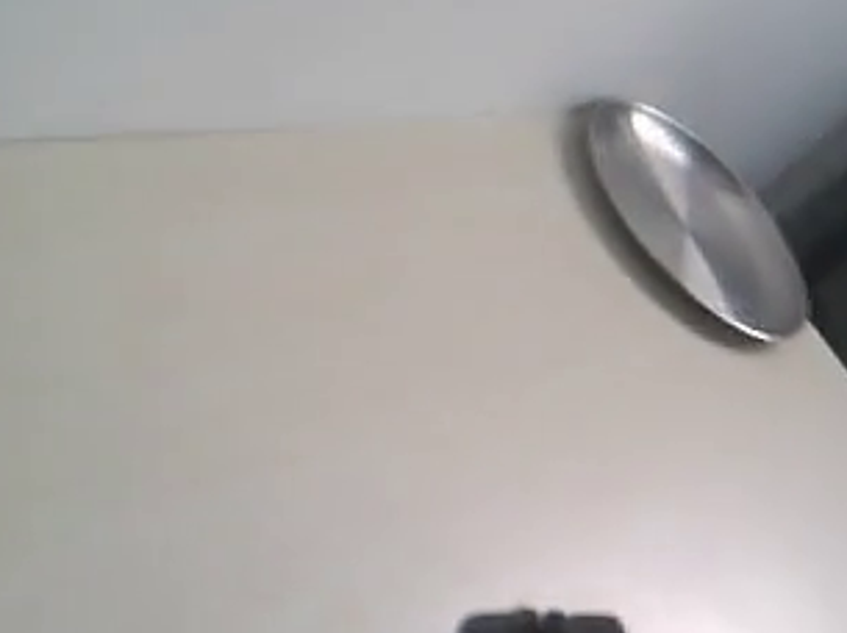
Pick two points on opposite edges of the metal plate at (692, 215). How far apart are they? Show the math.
Actual size: about 20.5 cm
Edges: (587, 109), (801, 323)
Size in the image = sqrt((801 - 587)^2 + (323 - 109)^2) = 303 px
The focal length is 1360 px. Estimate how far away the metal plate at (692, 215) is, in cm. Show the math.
Depth = focal length * actual size / size in the image = 1360 * 20.5 / 303 = 92.0 cm
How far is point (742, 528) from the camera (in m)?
0.743
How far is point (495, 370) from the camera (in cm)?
67.5
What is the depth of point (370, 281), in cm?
64.8
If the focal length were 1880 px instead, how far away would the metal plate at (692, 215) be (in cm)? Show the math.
Depth = focal length * actual size / size in the image = 1880 * 20.5 / 303 = 127.2 cm
